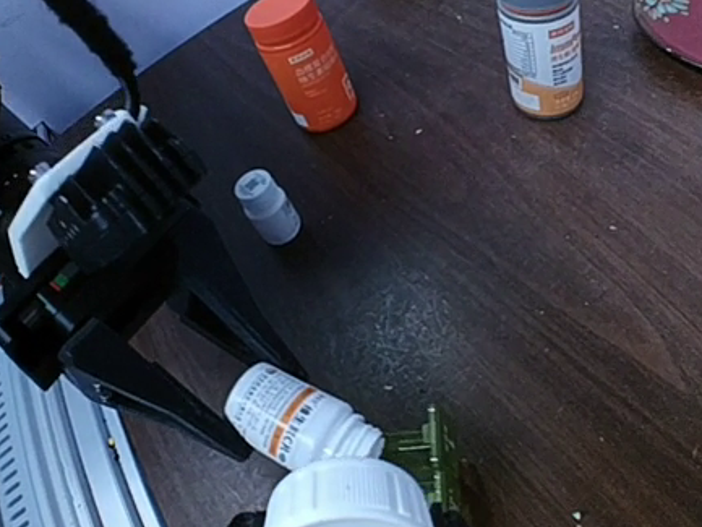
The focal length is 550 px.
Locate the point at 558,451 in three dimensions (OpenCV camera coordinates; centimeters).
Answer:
(10.2, 9.3, 24.7)

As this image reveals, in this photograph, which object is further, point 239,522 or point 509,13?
point 509,13

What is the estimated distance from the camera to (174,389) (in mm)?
184

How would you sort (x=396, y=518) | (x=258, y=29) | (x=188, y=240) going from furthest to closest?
(x=258, y=29) → (x=188, y=240) → (x=396, y=518)

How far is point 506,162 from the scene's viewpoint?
35.4cm

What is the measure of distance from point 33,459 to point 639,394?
391 millimetres

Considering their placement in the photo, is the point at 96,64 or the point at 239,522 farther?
the point at 96,64

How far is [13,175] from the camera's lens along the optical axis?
19.3cm

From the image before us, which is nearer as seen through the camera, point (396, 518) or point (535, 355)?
point (396, 518)

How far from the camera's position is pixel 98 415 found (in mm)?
347

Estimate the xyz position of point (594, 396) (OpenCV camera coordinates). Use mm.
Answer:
(123, 68, 255)

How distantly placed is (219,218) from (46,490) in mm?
240

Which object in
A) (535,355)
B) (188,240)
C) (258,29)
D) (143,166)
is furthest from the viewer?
(258,29)

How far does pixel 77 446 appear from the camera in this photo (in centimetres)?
33.7

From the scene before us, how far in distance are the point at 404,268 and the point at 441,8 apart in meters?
0.291

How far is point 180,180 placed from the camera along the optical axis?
0.129m

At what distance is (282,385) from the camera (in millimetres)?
196

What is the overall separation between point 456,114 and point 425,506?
352mm

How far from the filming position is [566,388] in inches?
10.35

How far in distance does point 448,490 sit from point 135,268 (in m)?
0.151

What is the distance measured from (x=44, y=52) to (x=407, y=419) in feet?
1.982

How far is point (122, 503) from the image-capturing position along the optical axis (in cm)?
30.0

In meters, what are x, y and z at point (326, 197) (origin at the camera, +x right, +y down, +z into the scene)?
(-0.017, -0.047, 0.388)
